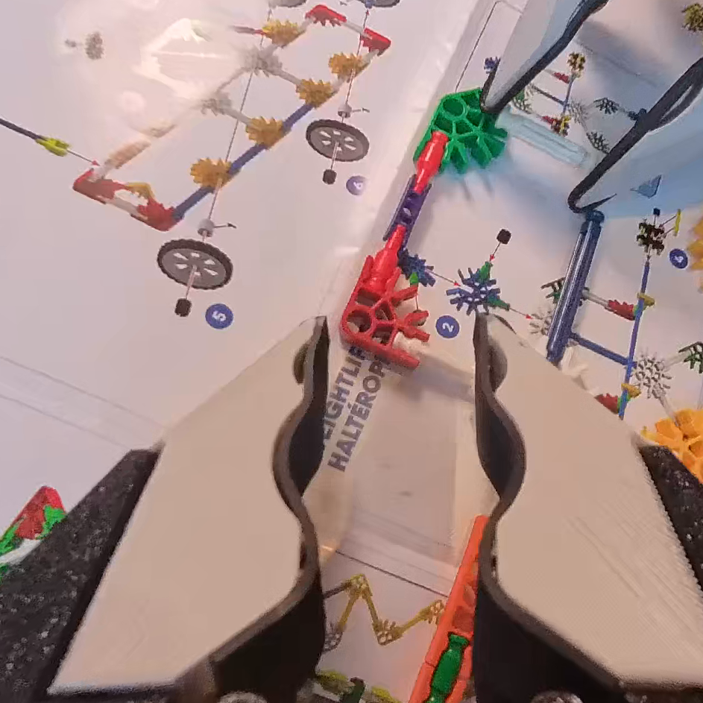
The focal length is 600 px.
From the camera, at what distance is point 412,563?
0.148 m

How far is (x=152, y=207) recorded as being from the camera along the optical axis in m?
0.169

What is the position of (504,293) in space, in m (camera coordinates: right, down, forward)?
(0.047, -0.017, 0.175)

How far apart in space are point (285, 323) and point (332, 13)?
0.342 feet

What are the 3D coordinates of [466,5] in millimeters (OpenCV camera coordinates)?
(41, -115, 205)

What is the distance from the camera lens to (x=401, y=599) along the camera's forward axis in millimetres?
145

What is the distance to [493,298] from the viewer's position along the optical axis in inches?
6.84

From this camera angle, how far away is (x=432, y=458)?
15.7 centimetres

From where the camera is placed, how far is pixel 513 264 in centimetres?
17.8

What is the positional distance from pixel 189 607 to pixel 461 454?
0.100 meters

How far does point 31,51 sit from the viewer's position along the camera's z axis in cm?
17.8

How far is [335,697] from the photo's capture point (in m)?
0.136

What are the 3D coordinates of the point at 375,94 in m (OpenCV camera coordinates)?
(0.010, -0.078, 0.190)

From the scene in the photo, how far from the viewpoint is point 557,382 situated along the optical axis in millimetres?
108
